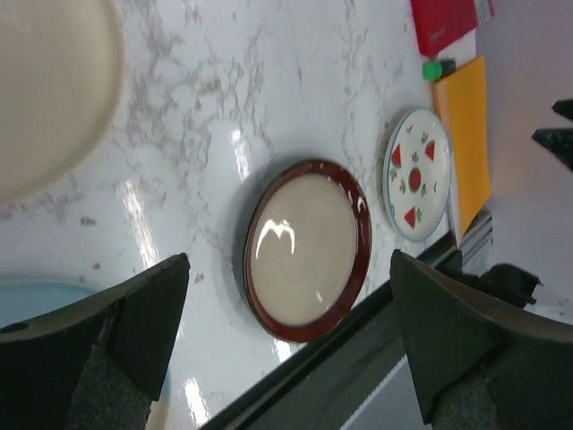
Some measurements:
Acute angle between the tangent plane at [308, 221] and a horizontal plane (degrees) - 0 deg
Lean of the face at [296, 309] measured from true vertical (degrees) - 69 deg
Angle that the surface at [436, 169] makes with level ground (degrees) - 5 deg
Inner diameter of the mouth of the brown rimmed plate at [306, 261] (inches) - 7.4 inches
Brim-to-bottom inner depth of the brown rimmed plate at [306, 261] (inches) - 0.8 inches
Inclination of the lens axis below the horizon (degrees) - 47 deg
